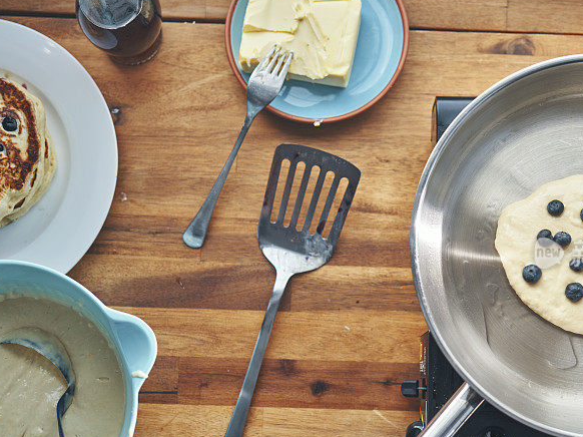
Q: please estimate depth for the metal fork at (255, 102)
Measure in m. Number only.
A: 0.720
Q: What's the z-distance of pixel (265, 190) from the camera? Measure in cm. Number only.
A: 73.3
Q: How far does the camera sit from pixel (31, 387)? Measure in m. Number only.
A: 0.656
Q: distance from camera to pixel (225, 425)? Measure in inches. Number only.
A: 28.7
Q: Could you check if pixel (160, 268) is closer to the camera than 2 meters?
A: Yes
